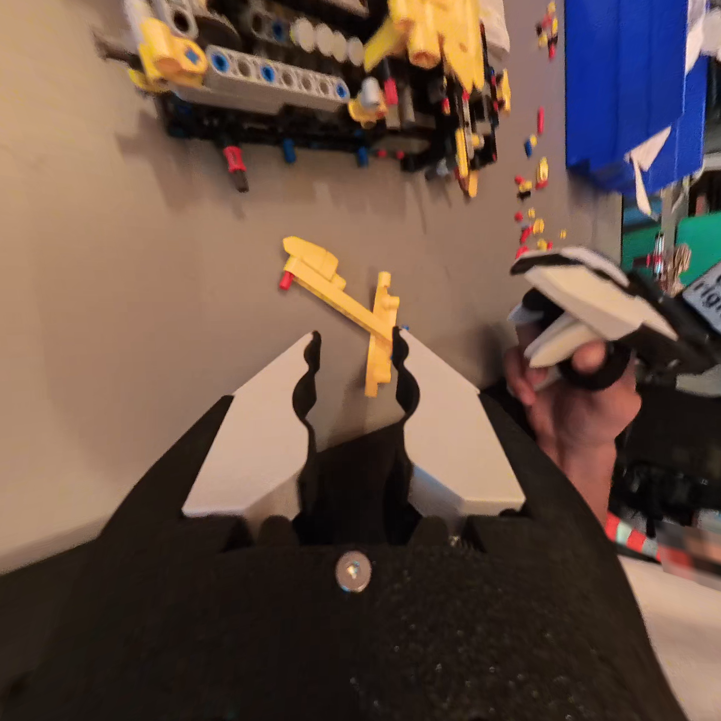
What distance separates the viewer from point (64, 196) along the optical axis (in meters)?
0.10

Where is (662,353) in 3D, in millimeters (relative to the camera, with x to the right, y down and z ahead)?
(160, -4, 161)

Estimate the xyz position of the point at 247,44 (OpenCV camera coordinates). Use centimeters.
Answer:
(-4.3, -12.0, 11.5)

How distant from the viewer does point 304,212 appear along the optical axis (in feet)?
0.52

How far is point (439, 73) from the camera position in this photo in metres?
0.18

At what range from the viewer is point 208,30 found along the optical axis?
0.11 meters

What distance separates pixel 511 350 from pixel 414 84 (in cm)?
19.6

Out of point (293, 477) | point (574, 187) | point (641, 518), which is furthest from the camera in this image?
point (641, 518)

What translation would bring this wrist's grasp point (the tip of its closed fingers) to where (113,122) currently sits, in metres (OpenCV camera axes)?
(-0.089, -0.071, -0.043)

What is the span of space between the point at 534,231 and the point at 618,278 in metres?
0.17

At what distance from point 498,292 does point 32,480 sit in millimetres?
325

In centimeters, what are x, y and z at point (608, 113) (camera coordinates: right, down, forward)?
(27.5, -27.4, 33.6)

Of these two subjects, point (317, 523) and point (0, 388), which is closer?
point (0, 388)

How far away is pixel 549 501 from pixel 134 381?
139 millimetres

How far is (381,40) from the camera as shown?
123mm

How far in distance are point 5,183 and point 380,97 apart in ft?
0.45

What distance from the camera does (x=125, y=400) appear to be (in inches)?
4.53

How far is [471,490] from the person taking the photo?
0.217 feet

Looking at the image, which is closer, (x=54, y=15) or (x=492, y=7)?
(x=54, y=15)

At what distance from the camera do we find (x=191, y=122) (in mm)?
113

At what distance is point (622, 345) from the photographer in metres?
0.17

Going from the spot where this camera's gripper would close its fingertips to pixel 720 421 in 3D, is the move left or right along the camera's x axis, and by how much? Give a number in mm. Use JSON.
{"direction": "right", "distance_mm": 1107}

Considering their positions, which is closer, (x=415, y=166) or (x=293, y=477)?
(x=293, y=477)

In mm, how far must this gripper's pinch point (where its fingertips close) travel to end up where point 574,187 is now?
439

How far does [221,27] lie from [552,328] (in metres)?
0.20

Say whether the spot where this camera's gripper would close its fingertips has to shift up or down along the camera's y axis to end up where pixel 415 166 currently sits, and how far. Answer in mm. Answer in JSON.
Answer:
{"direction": "up", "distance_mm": 112}

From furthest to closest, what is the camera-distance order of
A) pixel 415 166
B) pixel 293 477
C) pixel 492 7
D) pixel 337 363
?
pixel 492 7
pixel 415 166
pixel 337 363
pixel 293 477
